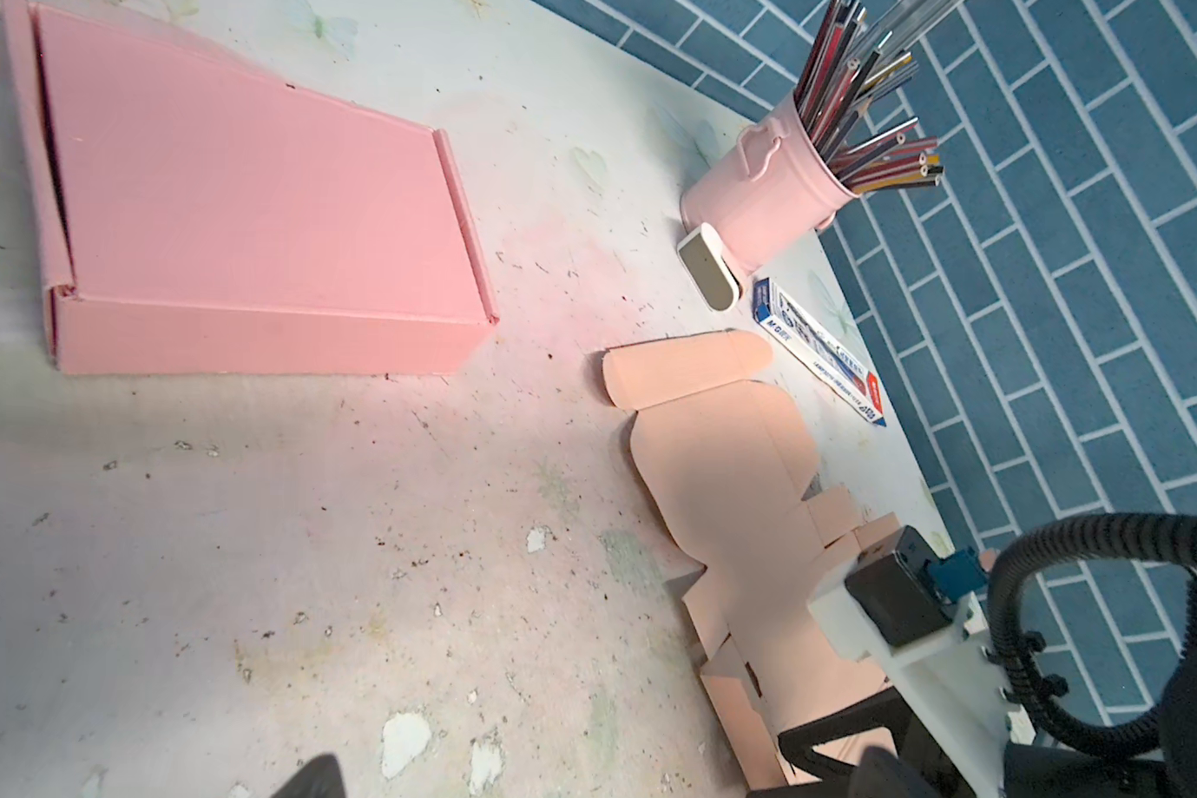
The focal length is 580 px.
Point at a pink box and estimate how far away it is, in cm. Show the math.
Pixel: (255, 219)
Edge pixels: (250, 65), (250, 372)
Size in pixels = 372 - 65 = 307 px
Real size ≈ 11.4 cm
Distance from the camera = focal length · real size / size in pixels = 580 · 11.4 / 307 = 21.5 cm
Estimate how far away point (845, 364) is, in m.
0.589
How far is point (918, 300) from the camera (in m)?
0.711
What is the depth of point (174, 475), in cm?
20.5
